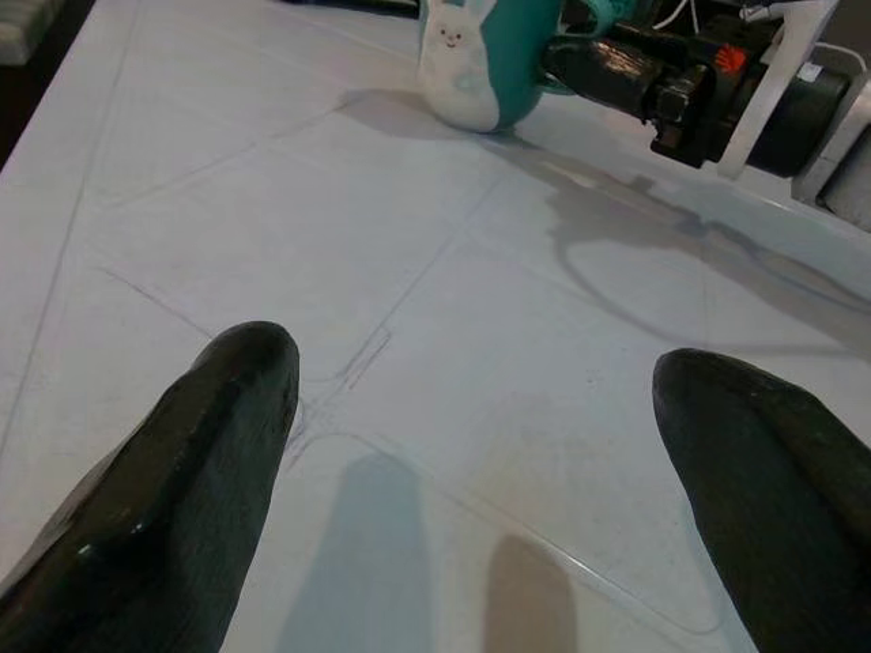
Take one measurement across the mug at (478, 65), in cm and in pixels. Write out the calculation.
Actual size ≈ 6.4 cm
Edges: (418, 65), (538, 65)
Size in pixels = 538 - 418 = 120 px
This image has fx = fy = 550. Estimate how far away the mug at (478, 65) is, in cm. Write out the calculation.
Distance from the camera = focal length · actual size / size in pixels = 550 · 6.4 / 120 = 29.3 cm
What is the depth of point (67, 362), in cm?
13.3
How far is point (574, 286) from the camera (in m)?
0.21
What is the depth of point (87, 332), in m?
0.14
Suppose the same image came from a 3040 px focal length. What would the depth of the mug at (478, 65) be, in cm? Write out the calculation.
Distance from the camera = focal length · actual size / size in pixels = 3040 · 6.4 / 120 = 162.1 cm
